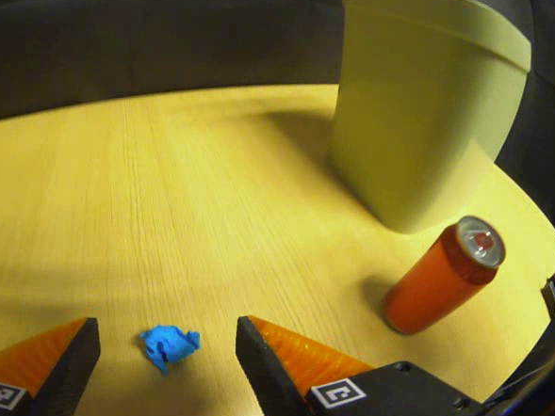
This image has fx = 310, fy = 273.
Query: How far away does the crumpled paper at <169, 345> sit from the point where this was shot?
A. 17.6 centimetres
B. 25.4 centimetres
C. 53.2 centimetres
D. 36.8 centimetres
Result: A. 17.6 centimetres
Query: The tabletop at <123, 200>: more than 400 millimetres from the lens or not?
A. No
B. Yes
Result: A. No
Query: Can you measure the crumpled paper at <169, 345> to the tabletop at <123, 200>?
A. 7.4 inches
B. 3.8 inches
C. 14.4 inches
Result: A. 7.4 inches
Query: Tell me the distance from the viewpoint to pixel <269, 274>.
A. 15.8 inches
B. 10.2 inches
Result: B. 10.2 inches
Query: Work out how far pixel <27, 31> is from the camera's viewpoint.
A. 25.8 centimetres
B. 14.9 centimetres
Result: A. 25.8 centimetres
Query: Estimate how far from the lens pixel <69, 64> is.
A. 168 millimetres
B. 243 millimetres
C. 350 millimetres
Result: C. 350 millimetres
